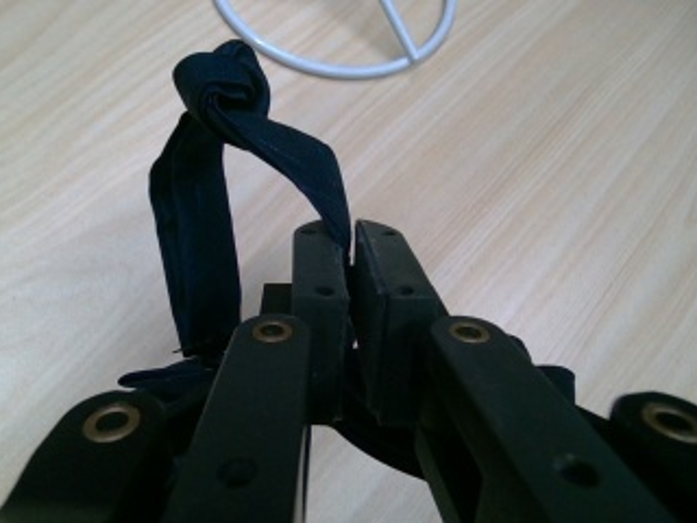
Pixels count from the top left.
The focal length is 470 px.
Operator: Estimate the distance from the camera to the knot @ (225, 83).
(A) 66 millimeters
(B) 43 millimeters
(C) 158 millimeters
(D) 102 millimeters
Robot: D
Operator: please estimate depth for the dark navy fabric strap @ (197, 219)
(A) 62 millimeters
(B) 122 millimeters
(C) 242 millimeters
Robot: B
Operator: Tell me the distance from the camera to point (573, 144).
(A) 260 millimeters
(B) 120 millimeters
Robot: A
